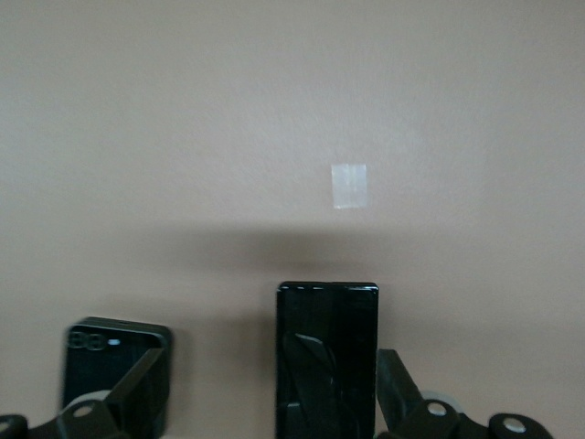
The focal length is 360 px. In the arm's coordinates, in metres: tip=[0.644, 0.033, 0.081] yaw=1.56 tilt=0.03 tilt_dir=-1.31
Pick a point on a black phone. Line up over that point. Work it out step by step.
Black phone: pixel (325, 319)
Where the gripper would land: (283, 308)
Gap right in the image: about 0.027 m
Gap up in the image: about -0.008 m
Image right, in the arm's axes = (cos(yaw), sin(yaw)) = (cos(1.56), sin(1.56)) = (0.011, 1.000)
Image up, in the arm's axes = (-sin(yaw), cos(yaw)) = (-1.000, 0.011)
Move = gap right * image right + gap up * image up = 0.027 * (0.011, 1.000) + (-0.008) * (-1.000, 0.011) = (0.008, 0.027) m
Goal = tip + move = (0.644, 0.033) + (0.008, 0.027) = (0.652, 0.060) m
Distance to move = sqrt(0.008^2 + 0.027^2) = 0.028 m
Already lined up (within 0.02 m)? 0.028 >= 0.02, so no
